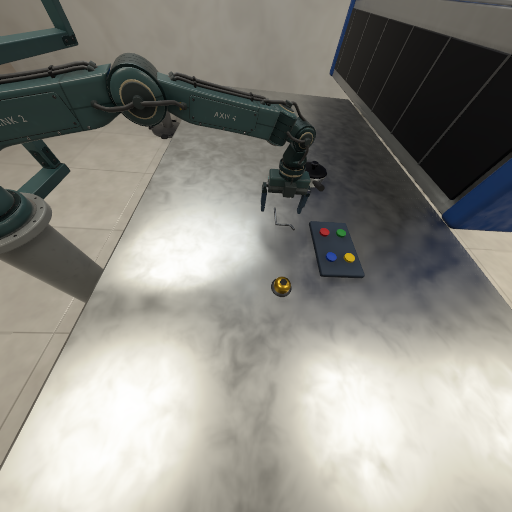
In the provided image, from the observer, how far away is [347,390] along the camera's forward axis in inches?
15.21

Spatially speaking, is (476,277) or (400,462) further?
(476,277)

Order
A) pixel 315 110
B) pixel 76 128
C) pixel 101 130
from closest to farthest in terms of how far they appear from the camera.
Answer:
pixel 76 128 < pixel 315 110 < pixel 101 130

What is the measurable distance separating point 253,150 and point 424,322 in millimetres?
917

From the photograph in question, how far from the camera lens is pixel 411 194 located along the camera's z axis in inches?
31.54

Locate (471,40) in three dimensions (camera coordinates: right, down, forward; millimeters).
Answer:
(768, -768, 660)

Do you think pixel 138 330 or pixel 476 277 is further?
pixel 476 277

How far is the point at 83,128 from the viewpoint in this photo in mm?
292

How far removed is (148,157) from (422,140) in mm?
2448

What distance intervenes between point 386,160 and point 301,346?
1.041 metres

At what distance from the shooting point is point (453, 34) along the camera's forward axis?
720 millimetres

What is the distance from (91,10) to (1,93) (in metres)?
4.140

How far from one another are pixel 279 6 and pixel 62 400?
4.121 m

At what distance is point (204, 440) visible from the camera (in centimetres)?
32.7

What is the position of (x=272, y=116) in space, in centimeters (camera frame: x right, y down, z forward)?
(3.2, -26.8, 35.5)

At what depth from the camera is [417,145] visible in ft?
2.748

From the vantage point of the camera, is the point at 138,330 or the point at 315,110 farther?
the point at 315,110

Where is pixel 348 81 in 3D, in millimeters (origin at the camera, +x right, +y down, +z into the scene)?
(726, -1370, 1453)

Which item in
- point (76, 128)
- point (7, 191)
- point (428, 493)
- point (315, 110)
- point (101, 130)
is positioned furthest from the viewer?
point (101, 130)

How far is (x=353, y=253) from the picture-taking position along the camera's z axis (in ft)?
1.865

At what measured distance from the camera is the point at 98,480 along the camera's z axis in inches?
11.51

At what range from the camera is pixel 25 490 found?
28.1cm

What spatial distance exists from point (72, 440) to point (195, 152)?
94.5 centimetres
